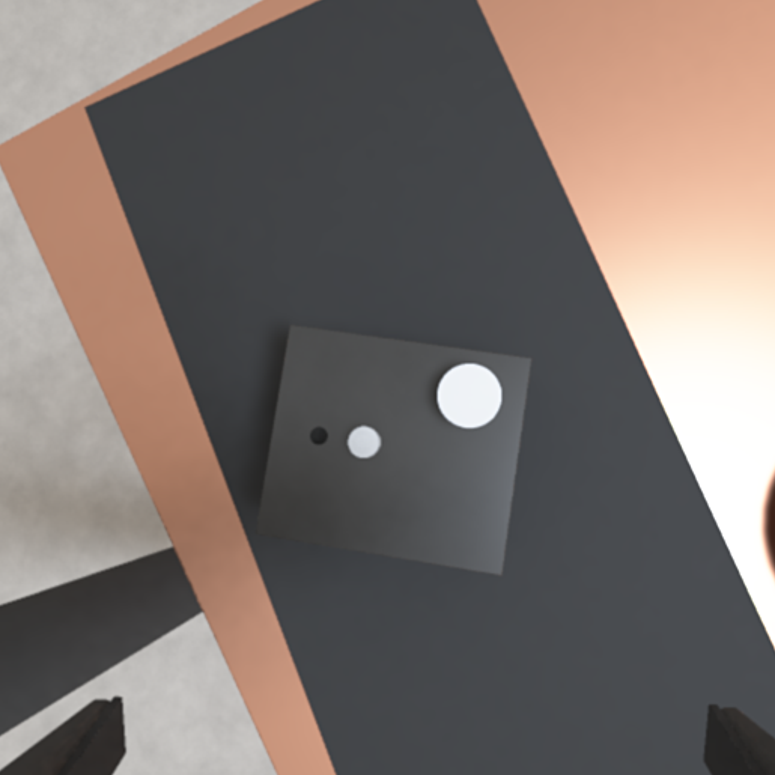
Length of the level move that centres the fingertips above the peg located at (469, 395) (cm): 8
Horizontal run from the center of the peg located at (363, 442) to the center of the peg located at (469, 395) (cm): 6
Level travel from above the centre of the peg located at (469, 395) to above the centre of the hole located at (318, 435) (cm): 9
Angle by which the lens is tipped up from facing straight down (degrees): 9
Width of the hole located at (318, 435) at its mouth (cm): 1
